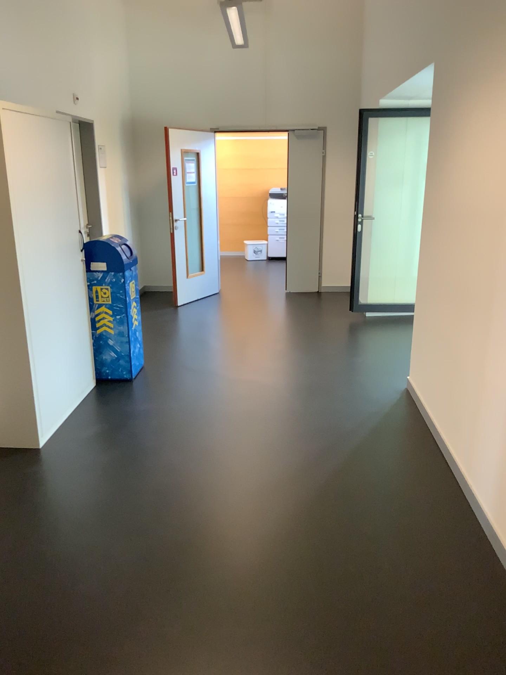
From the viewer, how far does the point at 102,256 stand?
407 centimetres

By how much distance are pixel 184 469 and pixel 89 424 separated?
0.89 m

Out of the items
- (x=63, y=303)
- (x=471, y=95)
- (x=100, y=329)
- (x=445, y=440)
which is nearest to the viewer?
(x=471, y=95)

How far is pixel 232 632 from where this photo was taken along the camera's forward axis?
1.96 metres

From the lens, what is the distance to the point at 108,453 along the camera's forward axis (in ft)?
10.5

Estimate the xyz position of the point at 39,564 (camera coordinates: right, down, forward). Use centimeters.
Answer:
(-89, 95, 231)

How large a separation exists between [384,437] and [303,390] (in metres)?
0.88

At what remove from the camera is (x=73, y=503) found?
273 centimetres

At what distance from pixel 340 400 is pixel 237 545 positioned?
1.69m

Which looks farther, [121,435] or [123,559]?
[121,435]

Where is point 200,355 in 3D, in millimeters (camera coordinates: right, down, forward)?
(-470, 179, 4895)

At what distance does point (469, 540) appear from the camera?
2.44 metres

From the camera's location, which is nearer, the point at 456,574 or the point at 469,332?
the point at 456,574

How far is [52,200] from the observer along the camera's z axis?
134 inches

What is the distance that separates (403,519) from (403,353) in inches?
96.4

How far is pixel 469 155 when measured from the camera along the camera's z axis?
2.74 m

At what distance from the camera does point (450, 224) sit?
3051 mm

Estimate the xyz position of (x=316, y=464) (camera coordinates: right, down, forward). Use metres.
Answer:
(0.34, 0.70, 3.06)

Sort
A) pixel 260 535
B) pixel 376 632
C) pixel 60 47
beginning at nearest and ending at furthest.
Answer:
1. pixel 376 632
2. pixel 260 535
3. pixel 60 47

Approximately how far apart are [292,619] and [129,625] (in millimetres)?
584

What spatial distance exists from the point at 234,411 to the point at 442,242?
5.53ft

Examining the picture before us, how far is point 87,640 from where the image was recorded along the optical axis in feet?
6.35

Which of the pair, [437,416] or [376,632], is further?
[437,416]
